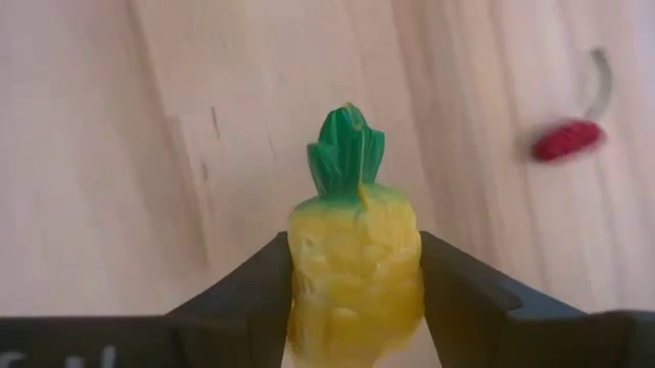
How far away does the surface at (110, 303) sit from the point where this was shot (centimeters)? About 15.2 centimeters from the camera.
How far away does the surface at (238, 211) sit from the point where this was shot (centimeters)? About 15.6 centimeters from the camera.
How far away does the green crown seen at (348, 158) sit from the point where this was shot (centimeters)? About 9.8 centimeters from the camera.
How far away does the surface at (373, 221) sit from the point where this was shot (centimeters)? About 8.7 centimeters from the camera.
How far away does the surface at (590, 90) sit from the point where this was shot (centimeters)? About 16.8 centimeters from the camera.
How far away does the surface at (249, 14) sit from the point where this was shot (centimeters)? About 15.2 centimeters from the camera.
